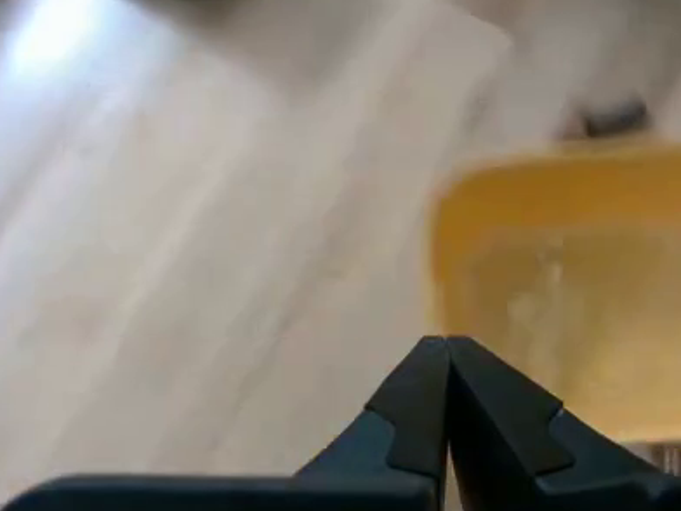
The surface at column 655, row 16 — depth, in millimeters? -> 261 millimeters
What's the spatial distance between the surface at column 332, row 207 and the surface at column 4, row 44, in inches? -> 8.3 inches
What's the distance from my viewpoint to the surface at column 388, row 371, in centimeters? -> 24.8 centimeters
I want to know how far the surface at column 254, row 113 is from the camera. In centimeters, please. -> 29.1 centimeters
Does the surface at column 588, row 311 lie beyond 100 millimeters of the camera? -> Yes
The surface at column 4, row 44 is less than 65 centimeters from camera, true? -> Yes
